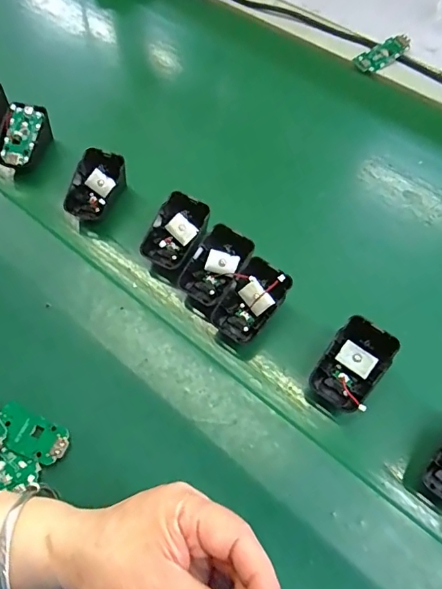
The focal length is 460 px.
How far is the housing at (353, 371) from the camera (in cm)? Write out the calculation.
Opposite edges: (378, 327), (326, 410)
Actual span ≈ 7.6 cm
Span in the image = √((378 − 326)² + (410 − 327)²) = 98 px
Depth = focal length × actual span / span in the image = 460 × 7.6 / 98 = 35.7 cm
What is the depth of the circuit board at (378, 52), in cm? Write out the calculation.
Opposite edges: (358, 69), (410, 39)
Actual span ≈ 7.3 cm
Span in the image = √((410 − 358)² + (69 − 39)²) = 60 px
Depth = focal length × actual span / span in the image = 460 × 7.3 / 60 = 56.0 cm
